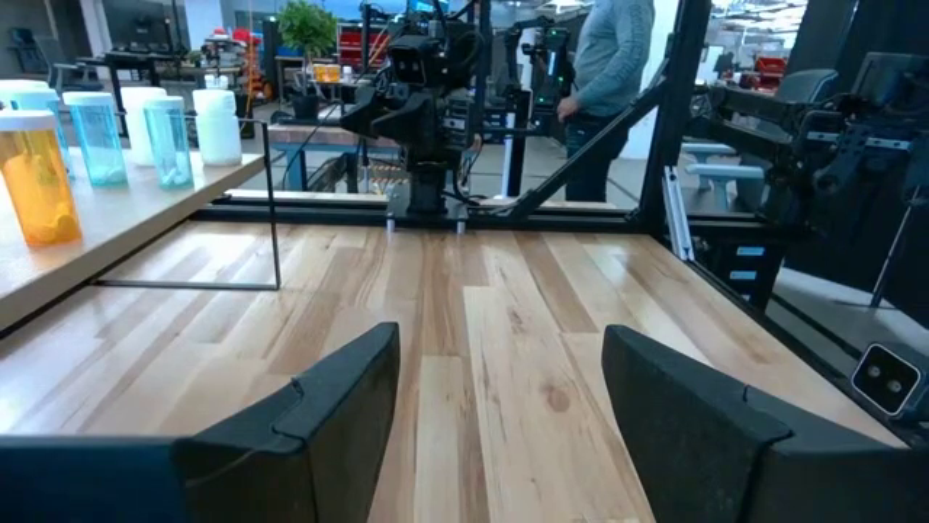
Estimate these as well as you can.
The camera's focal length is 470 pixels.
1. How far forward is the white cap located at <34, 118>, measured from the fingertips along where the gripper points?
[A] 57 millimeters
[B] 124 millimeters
B
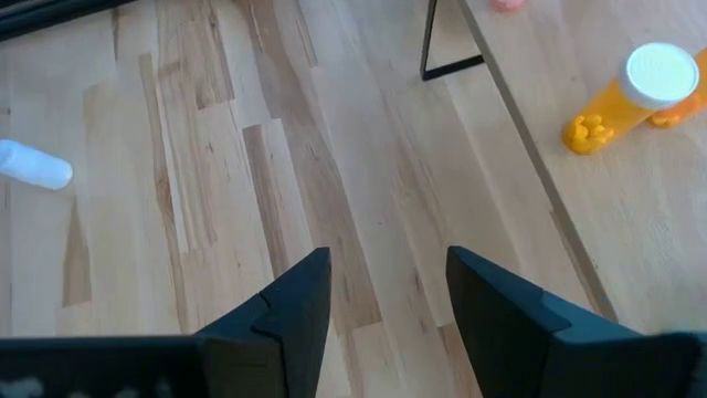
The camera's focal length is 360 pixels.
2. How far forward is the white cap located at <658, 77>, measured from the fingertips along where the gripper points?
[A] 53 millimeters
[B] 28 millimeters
A
